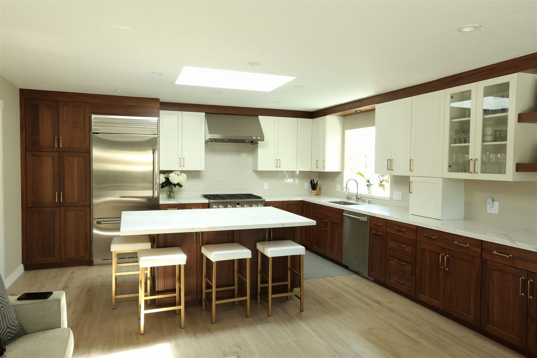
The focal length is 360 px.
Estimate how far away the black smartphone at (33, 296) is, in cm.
230.3
